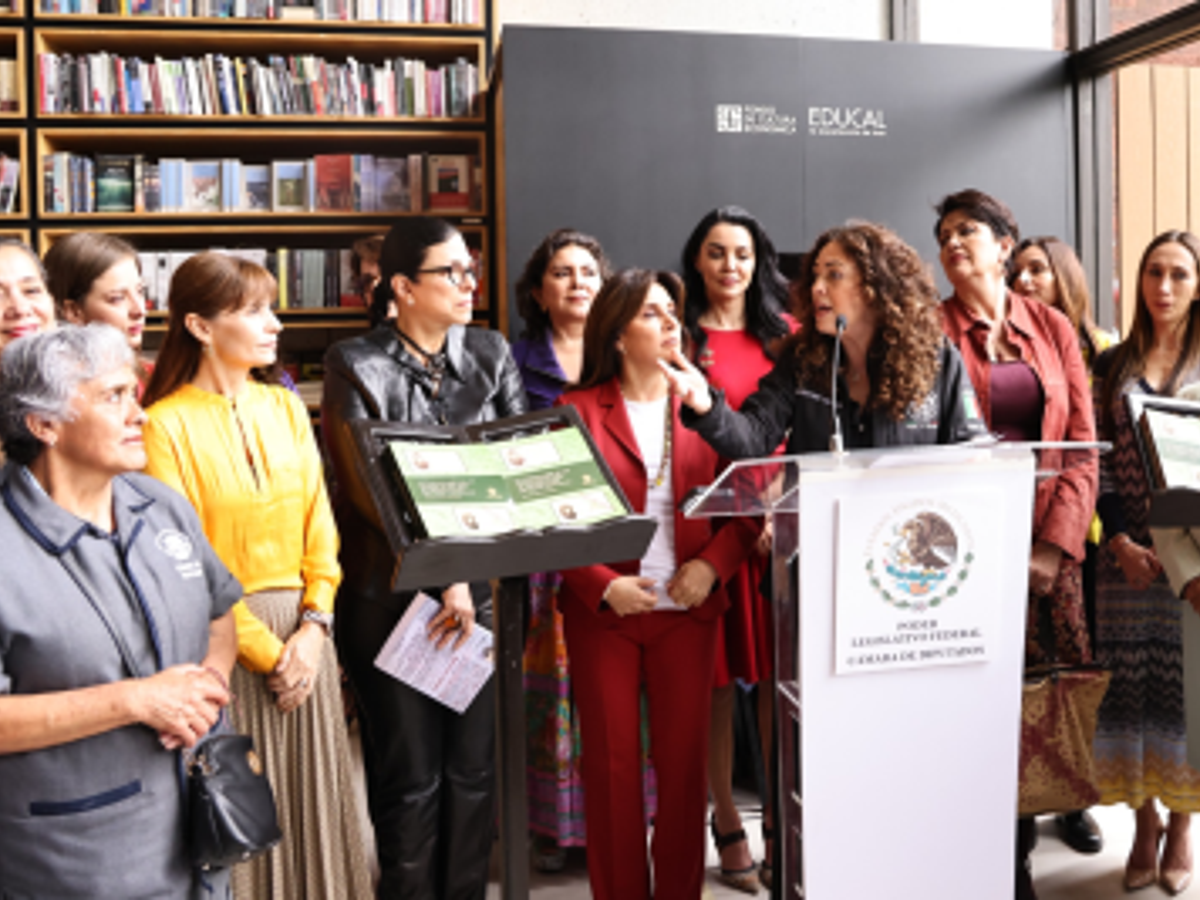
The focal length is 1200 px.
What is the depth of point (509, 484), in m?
1.644
